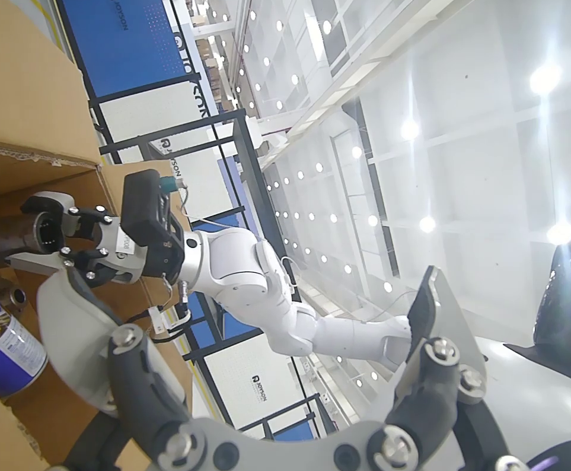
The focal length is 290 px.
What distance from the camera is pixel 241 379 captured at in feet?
10.474

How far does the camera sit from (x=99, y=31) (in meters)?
2.600

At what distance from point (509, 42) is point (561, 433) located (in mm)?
4834

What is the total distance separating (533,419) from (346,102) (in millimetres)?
6698

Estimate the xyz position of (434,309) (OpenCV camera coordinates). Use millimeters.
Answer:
(52, 26, 96)

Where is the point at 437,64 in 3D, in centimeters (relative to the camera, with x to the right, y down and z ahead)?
(231.5, -261.3, 436.5)

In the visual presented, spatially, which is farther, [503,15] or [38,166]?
[503,15]

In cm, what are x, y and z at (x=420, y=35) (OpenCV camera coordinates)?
(210.5, -313.4, 448.3)

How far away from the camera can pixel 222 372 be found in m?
3.146

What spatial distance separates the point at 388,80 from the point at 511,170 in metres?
2.636

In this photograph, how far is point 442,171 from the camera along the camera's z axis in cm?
466.6

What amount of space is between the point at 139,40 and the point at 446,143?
4340mm

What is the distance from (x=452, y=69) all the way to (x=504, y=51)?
0.738m

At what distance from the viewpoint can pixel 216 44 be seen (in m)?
7.674

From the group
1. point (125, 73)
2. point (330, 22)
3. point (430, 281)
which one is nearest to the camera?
point (430, 281)

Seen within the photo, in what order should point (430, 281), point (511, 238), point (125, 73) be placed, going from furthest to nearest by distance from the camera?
1. point (511, 238)
2. point (125, 73)
3. point (430, 281)

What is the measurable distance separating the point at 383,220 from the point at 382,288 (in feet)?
5.228

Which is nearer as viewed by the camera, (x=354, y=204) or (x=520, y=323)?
(x=520, y=323)

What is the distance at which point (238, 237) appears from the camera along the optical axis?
1.307 feet

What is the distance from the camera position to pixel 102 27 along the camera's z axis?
102.32 inches

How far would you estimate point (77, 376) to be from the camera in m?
0.077

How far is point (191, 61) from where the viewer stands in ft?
9.132

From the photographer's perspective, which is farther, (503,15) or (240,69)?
(240,69)
